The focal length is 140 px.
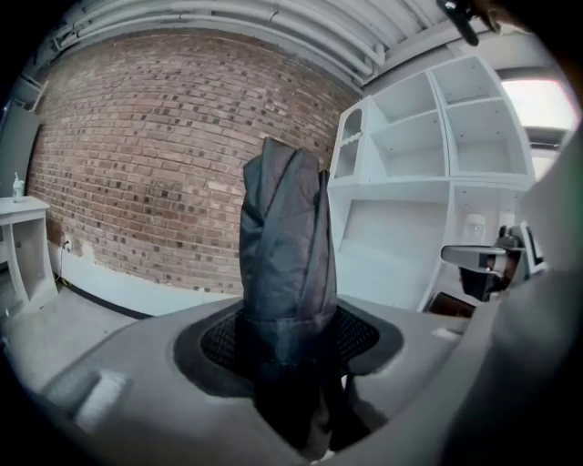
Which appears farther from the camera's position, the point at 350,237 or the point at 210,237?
the point at 350,237

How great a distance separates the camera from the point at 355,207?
3.351 ft

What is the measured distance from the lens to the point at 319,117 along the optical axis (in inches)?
35.66

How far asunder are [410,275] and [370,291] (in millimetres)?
283

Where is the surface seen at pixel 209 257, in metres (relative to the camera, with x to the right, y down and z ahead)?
(-0.529, 0.168, 0.799)

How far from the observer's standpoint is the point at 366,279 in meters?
0.825

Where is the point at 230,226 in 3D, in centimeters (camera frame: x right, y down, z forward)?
(-38.5, -3.1, 82.0)

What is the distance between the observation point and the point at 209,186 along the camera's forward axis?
72.7 centimetres

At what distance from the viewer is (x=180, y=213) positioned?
68.4 cm

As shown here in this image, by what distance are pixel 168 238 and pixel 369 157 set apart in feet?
4.113

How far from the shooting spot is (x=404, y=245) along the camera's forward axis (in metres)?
0.649

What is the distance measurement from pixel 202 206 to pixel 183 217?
13.9cm

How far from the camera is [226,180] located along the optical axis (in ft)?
2.491

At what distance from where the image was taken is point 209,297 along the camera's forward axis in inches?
32.56

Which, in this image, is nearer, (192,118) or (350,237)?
(192,118)

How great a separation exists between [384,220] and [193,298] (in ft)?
4.563

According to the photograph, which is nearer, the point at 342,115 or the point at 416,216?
the point at 416,216
